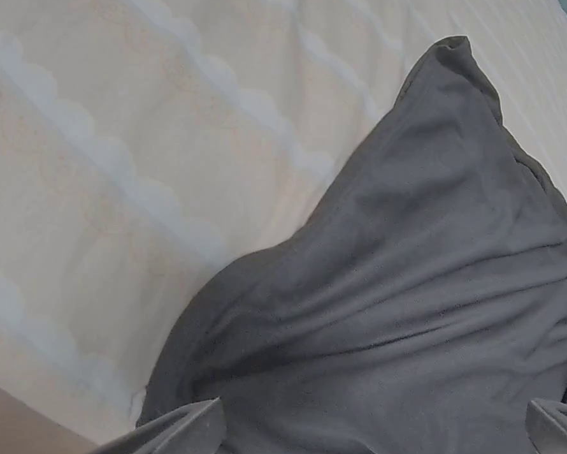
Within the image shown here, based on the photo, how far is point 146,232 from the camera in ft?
0.501

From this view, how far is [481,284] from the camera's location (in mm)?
243

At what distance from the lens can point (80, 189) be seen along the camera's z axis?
14.3 centimetres

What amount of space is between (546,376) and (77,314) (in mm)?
424

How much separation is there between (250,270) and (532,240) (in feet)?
0.991

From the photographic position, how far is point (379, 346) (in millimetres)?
186

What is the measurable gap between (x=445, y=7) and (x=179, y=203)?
366 millimetres

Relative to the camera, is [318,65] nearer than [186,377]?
No

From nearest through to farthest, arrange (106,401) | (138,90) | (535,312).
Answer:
(106,401) < (138,90) < (535,312)

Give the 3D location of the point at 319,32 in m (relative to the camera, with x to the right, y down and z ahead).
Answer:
(0.020, -0.140, 0.220)

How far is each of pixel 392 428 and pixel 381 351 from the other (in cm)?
5.2

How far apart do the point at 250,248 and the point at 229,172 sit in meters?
0.041

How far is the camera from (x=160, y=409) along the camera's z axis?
5.25 inches

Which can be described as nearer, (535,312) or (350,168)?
(350,168)

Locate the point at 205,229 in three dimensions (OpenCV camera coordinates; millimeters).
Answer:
(-38, 1, 164)

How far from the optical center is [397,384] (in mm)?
185

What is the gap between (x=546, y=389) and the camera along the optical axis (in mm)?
264

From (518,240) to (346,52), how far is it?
24.2 cm

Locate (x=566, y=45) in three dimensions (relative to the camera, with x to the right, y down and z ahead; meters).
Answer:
(0.723, -0.520, 0.615)

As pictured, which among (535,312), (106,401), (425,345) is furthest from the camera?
(535,312)

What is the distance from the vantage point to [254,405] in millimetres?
149

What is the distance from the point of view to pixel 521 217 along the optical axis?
0.284 metres
